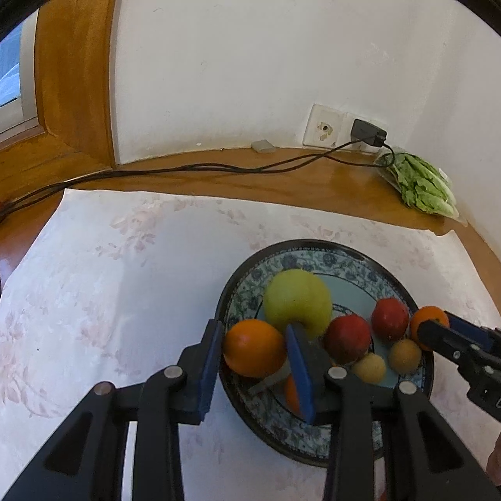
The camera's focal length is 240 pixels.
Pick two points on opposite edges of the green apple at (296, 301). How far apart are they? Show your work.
Actual size ≈ 4.2 cm
Endpoints: (263, 295), (332, 309)
Apparent size = √((332 - 263)² + (309 - 295)²) = 70 px
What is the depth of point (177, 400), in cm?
6.8
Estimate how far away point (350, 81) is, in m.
0.332
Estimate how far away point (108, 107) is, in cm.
20.7
